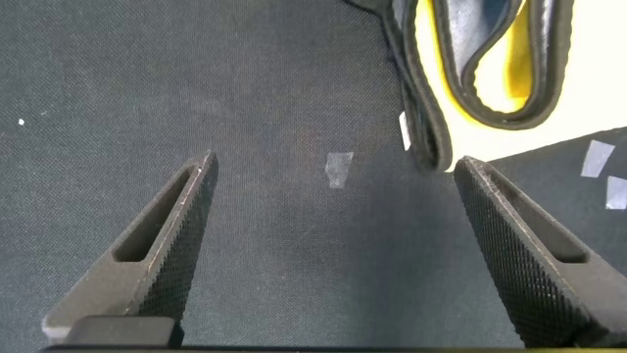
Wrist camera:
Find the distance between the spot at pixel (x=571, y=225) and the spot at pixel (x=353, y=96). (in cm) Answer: Just about 21.0 cm.
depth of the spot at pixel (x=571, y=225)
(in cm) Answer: The depth is 25.5 cm.
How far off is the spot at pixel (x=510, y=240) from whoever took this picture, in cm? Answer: Maybe 8.5 cm.
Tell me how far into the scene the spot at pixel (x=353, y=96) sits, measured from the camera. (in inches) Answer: Maybe 8.8 in.
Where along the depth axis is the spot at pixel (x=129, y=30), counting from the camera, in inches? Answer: Close to 8.0 in.
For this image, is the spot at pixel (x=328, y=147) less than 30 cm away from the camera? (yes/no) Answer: yes
